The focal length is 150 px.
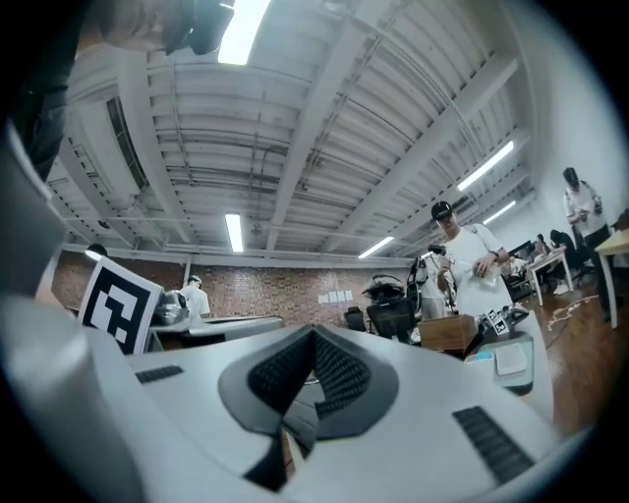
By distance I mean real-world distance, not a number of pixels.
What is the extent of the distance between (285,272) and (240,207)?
6.862ft

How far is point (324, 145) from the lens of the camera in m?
1.738

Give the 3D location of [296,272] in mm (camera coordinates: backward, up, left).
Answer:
(-4066, -665, 503)

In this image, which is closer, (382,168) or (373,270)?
(382,168)

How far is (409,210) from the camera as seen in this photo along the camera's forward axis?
10.942 feet

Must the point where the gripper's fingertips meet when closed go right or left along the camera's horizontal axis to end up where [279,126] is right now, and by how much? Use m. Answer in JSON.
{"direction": "left", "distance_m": 0.399}

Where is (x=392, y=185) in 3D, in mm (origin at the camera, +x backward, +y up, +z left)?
(-2160, 1051, -1291)

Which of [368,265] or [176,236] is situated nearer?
[176,236]

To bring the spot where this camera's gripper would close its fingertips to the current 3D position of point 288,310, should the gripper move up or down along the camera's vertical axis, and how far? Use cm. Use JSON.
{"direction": "down", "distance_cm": 152.1}

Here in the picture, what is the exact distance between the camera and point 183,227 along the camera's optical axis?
2371 mm

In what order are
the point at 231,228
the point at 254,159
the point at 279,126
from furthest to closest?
1. the point at 231,228
2. the point at 254,159
3. the point at 279,126

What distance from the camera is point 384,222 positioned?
12.184 ft

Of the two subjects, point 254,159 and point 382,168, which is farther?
point 382,168

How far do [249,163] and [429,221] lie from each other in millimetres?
4749

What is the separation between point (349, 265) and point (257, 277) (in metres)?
2.885

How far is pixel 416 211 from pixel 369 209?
5.971 feet

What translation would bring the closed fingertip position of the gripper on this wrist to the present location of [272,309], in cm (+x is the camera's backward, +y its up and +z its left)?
(-330.7, -145.5, 101.7)

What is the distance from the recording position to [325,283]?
4270 mm

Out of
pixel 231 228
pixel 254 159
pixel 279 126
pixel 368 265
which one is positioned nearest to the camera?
pixel 279 126

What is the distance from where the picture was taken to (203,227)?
2.818m

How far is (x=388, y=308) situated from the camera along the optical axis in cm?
137.8

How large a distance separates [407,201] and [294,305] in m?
3.747

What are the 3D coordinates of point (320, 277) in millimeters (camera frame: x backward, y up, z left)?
(-4295, -848, -193)

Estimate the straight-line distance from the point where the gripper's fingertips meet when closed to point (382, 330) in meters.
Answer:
1.716

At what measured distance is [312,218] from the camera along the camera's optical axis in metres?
3.226

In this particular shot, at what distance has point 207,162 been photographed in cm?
159.7

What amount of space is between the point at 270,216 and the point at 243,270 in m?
1.644
